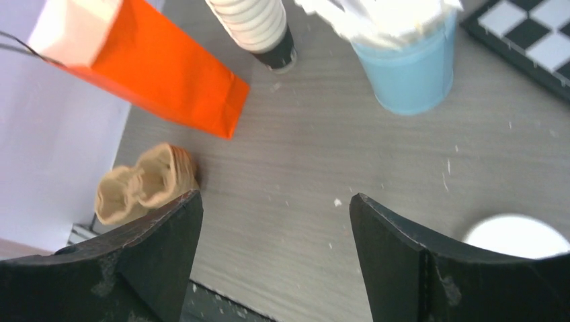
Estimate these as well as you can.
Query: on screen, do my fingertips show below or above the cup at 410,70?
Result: below
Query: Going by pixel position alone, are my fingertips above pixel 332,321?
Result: yes
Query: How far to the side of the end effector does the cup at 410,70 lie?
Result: right by 13.9 cm
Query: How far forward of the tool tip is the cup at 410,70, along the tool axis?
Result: approximately 18.8 cm
